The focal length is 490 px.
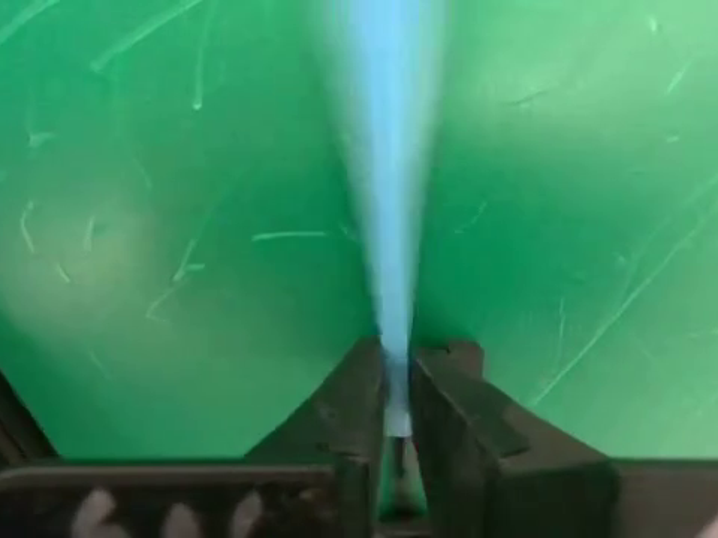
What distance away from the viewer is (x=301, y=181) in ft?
0.32

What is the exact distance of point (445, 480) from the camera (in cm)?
7.3

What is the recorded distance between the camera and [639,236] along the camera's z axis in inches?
4.00

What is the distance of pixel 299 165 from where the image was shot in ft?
0.32

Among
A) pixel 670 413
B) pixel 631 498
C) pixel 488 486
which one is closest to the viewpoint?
pixel 631 498

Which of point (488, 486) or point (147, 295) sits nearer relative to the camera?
point (488, 486)

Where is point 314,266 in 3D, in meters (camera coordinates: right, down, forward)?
(-0.010, 0.000, 0.106)

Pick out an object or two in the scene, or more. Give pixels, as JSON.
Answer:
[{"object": "spoon", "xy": [389, 224]}]

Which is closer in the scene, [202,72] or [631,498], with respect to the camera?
[631,498]

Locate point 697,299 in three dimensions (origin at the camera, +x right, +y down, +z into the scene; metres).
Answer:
(0.075, 0.007, 0.107)

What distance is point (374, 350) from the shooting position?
0.10m

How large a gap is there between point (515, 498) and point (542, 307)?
6.5 cm

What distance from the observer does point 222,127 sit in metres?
0.10

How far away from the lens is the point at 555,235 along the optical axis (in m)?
0.10

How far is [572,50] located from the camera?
88 millimetres

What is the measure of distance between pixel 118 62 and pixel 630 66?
0.10m

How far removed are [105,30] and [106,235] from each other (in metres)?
0.04

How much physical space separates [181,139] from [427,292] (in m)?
0.06
